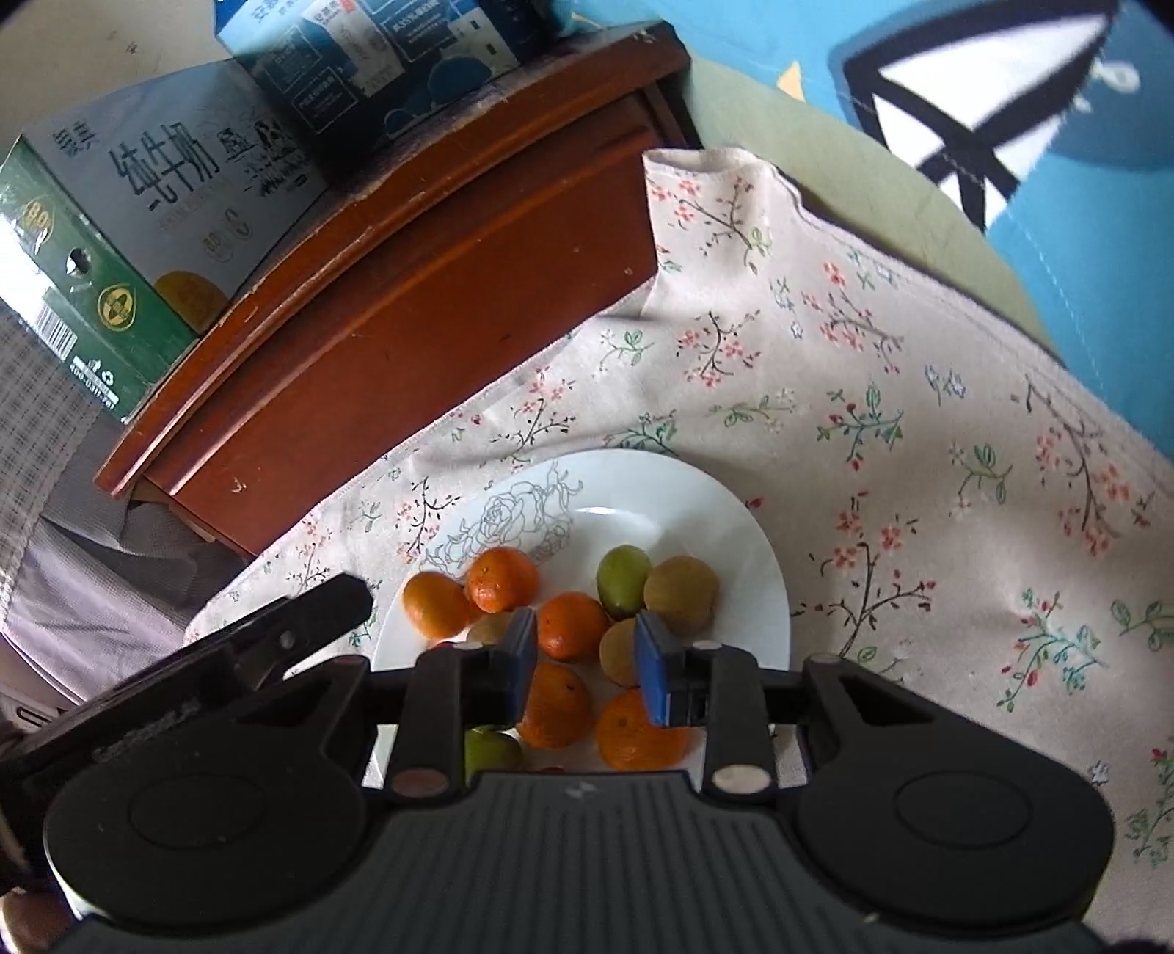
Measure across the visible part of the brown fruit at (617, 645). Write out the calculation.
Real size: about 2.3 cm
Opposite edges: (617, 622), (618, 686)
Apparent size = sqrt((618 - 617)^2 + (686 - 622)^2) = 64 px
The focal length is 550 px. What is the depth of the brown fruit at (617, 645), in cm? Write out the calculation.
Depth = focal length * real size / apparent size = 550 * 2.3 / 64 = 19.8 cm
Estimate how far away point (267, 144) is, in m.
0.36
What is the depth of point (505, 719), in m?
0.10
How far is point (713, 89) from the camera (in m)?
0.21
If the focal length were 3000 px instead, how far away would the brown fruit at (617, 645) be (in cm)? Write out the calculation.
Depth = focal length * real size / apparent size = 3000 * 2.3 / 64 = 107.8 cm
